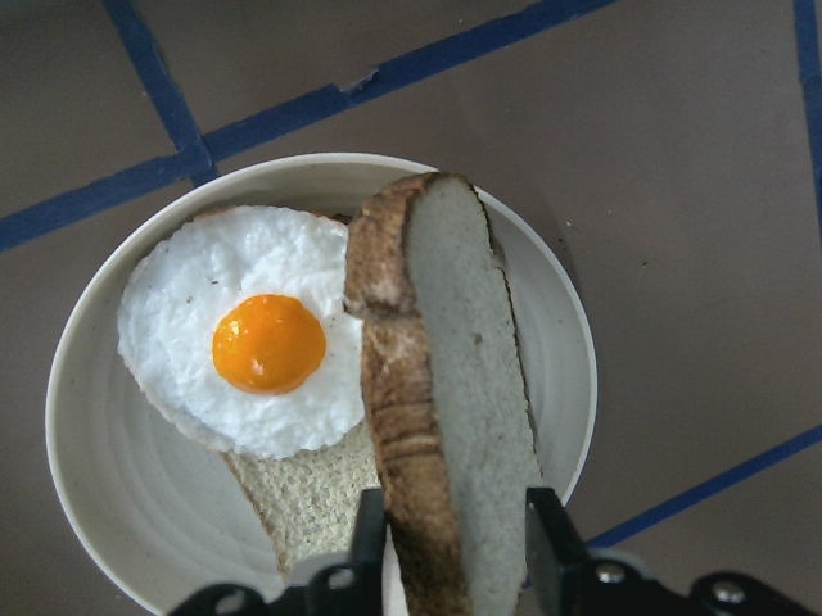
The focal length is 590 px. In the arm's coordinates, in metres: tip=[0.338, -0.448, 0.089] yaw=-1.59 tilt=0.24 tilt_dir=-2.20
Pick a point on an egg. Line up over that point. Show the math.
Egg: pixel (240, 343)
Where the gripper would land: (458, 527)
Gap right in the picture ≈ -0.058 m
Gap up in the picture ≈ 0.039 m
Picture right, in the arm's axes = (cos(yaw), sin(yaw)) = (cos(-1.59), sin(-1.59)) = (-0.019, -1.000)
Picture up, in the arm's axes = (-sin(yaw), cos(yaw)) = (1.000, -0.019)
Move = gap right · picture right + gap up · picture up = -0.058 · (-0.019, -1.000) + 0.039 · (1.000, -0.019) = (0.040, 0.057) m
New position = tip + move = (0.338, -0.448) + (0.040, 0.057) = (0.378, -0.391) m
Length of the move = √(0.040² + 0.057²) = 0.070 m
Lined up before moving (within 0.02 m)? 0.070 ≥ 0.02, so no
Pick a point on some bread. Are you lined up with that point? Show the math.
Bread: pixel (443, 385)
Where the gripper would land: (458, 527)
Gap right in the picture ≈ -0.007 m
Gap up in the picture ≈ 0.045 m
Picture right, in the arm's axes = (cos(yaw), sin(yaw)) = (cos(-1.59), sin(-1.59)) = (-0.019, -1.000)
Picture up, in the arm's axes = (-sin(yaw), cos(yaw)) = (1.000, -0.019)
Move = gap right · picture right + gap up · picture up = -0.007 · (-0.019, -1.000) + 0.045 · (1.000, -0.019) = (0.045, 0.006) m
New position = tip + move = (0.338, -0.448) + (0.045, 0.006) = (0.383, -0.442) m
Length of the move = √(0.045² + 0.006²) = 0.045 m
Lined up (within 0.02 m)? 0.045 ≥ 0.02, so no
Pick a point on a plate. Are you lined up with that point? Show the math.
Plate: pixel (161, 513)
Where the gripper would land: (458, 527)
Gap right in the picture ≈ -0.095 m
Gap up in the picture ≈ -0.035 m, ignoring height (the point only appears above the landing spot because of the viewpoint)
Picture right, in the arm's axes = (cos(yaw), sin(yaw)) = (cos(-1.59), sin(-1.59)) = (-0.019, -1.000)
Picture up, in the arm's axes = (-sin(yaw), cos(yaw)) = (1.000, -0.019)
Move = gap right · picture right + gap up · picture up = -0.095 · (-0.019, -1.000) + (-0.035) · (1.000, -0.019) = (-0.033, 0.096) m
New position = tip + move = (0.338, -0.448) + (-0.033, 0.096) = (0.305, -0.352) m
Length of the move = √((-0.033)² + 0.096²) = 0.102 m
Lined up (within 0.02 m)? 0.102 ≥ 0.02, so no
